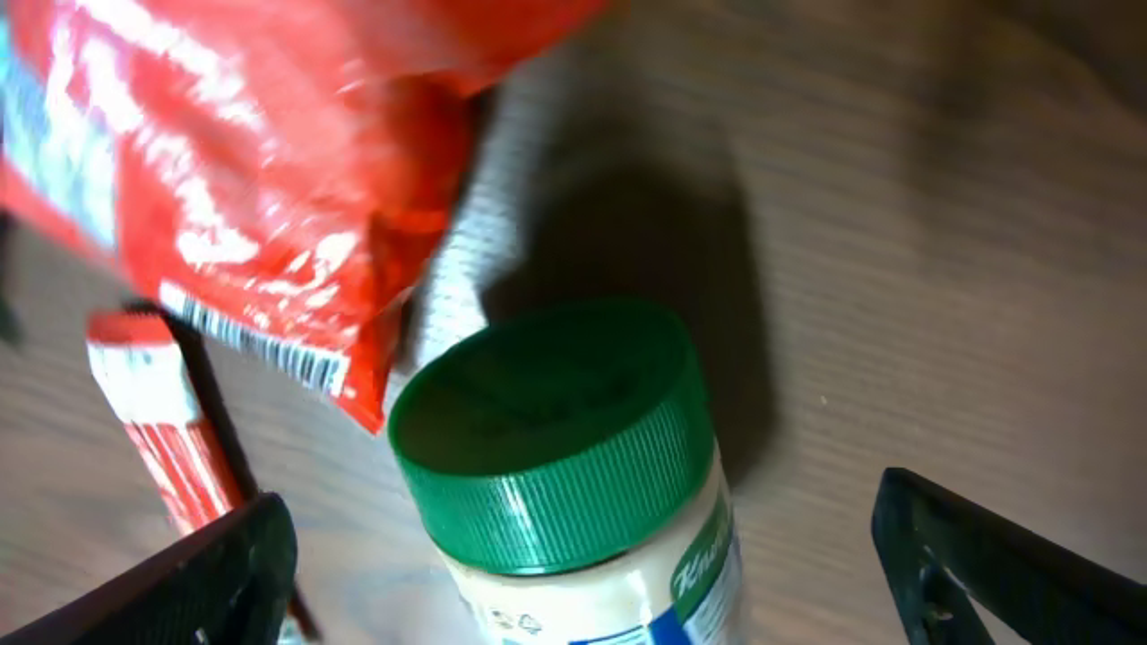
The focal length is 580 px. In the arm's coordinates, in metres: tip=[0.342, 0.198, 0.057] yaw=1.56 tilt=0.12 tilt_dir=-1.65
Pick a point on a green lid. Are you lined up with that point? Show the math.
Green lid: at (547, 436)
Going straight down, the gripper lands at: (570, 515)
Error right in the image ≈ -0.005 m
Error up in the image ≈ 0.009 m
Image right, in the arm's axes = (cos(yaw), sin(yaw)) = (cos(1.56), sin(1.56)) = (0.011, 1.000)
Image up, in the arm's axes = (-sin(yaw), cos(yaw)) = (-1.000, 0.011)
Move = error right · image right + error up · image up = -0.005 · (0.011, 1.000) + 0.009 · (-1.000, 0.011) = (-0.009, -0.005) m
Goal = tip + move = (0.342, 0.198) + (-0.009, -0.005) = (0.333, 0.193) m
Distance to move = √((-0.009)² + (-0.005)²) = 0.010 m
Lined up (within 0.02 m)? 0.010 < 0.02, so yes
